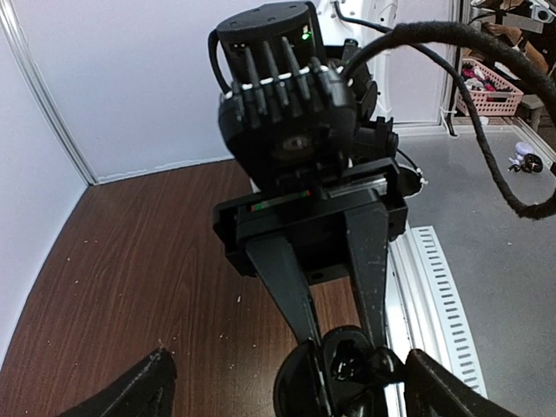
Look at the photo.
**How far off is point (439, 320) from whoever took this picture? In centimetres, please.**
I'd estimate 33.2 centimetres.

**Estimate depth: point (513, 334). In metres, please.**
Around 0.289 metres.

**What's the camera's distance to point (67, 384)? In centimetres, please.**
Roughly 32.8 centimetres.

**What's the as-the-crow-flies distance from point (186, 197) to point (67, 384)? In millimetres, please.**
435 millimetres or so.

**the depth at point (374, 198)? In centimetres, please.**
Approximately 12.8 centimetres.

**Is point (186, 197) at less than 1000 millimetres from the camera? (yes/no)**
Yes

